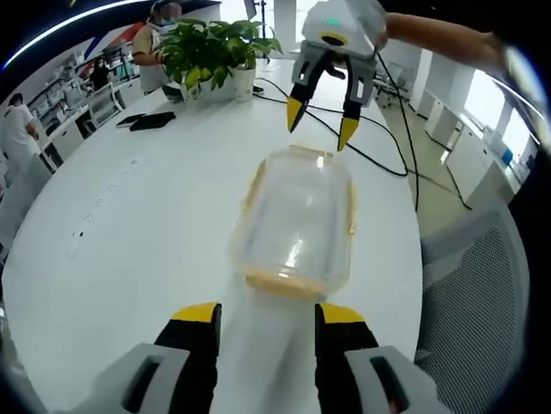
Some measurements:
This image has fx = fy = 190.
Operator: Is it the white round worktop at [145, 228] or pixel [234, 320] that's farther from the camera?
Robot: I think the white round worktop at [145, 228].
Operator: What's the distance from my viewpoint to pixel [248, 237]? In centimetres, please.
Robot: About 24.5 cm from the camera.
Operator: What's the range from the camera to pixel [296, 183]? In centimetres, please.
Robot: Maybe 31.1 cm.
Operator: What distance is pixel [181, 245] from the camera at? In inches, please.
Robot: It's roughly 9.1 in from the lens.
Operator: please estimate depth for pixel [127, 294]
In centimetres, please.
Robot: The depth is 17.7 cm.
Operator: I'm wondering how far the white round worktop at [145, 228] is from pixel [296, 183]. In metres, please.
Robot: Somewhere around 0.253 m.
